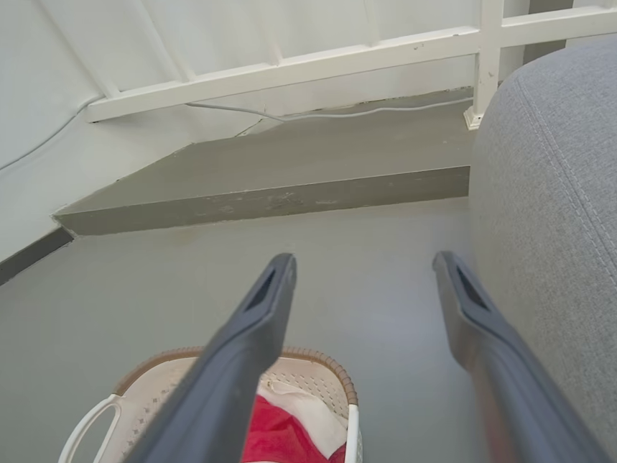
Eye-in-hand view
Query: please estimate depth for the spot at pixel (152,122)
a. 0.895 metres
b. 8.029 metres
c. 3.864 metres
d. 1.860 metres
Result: a
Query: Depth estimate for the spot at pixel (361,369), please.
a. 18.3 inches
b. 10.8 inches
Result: a
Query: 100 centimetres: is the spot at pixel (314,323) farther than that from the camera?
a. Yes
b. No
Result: b
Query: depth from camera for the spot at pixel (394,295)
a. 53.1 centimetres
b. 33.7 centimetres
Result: a
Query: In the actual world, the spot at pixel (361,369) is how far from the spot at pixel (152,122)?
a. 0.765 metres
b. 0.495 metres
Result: a
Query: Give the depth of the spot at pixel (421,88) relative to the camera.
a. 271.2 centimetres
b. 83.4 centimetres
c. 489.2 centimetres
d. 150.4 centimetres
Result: b
